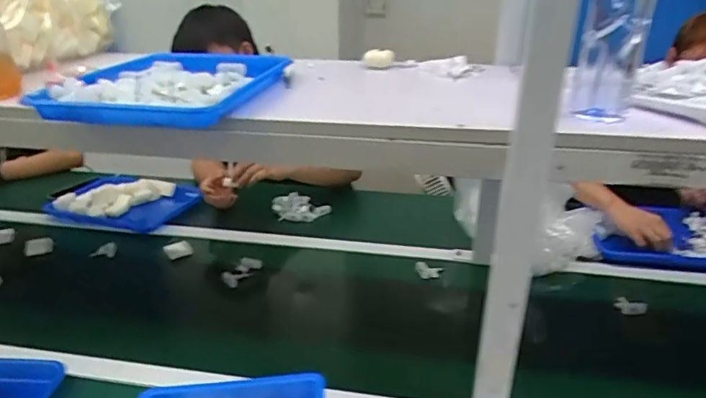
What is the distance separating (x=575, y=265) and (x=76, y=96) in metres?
0.812

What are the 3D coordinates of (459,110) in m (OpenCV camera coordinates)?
(0.162, -0.134, 0.791)

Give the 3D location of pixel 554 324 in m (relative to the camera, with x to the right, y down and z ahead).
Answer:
(0.371, 0.231, 0.963)

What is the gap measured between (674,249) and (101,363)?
3.227 feet

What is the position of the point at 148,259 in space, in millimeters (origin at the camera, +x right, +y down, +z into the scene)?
(-444, 130, 1130)

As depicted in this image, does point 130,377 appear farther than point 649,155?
Yes

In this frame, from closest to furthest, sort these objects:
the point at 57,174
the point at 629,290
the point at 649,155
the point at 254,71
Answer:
the point at 649,155 < the point at 254,71 < the point at 629,290 < the point at 57,174

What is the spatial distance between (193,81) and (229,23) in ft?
1.779

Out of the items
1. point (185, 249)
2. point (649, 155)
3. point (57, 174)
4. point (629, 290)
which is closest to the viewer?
point (649, 155)

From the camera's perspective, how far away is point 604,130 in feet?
1.740

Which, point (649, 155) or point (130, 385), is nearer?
point (649, 155)

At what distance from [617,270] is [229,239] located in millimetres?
715

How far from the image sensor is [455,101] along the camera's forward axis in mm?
754

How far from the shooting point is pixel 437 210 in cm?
108.2

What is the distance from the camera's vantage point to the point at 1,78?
2.237 feet

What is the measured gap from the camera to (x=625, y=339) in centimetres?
96.2

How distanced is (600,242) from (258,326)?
0.813 meters

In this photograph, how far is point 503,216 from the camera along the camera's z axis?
3.016 feet

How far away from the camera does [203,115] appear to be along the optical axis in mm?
552

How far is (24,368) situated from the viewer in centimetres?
74.3

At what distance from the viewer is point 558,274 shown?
0.914 m

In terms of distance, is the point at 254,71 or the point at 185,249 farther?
the point at 185,249

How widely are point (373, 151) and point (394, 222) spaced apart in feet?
1.821
